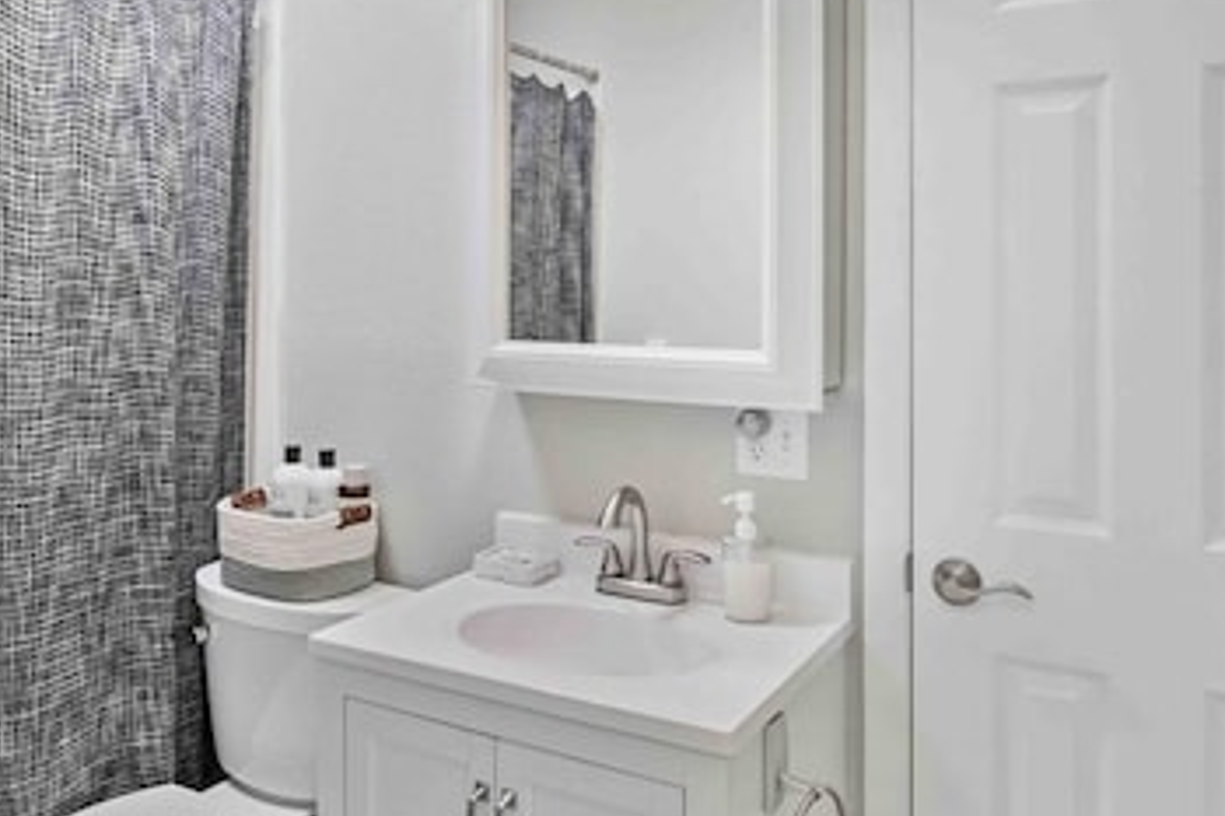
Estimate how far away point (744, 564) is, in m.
1.662
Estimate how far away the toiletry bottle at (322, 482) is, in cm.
208.4
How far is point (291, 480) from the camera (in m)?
2.082
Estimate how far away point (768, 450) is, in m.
1.732
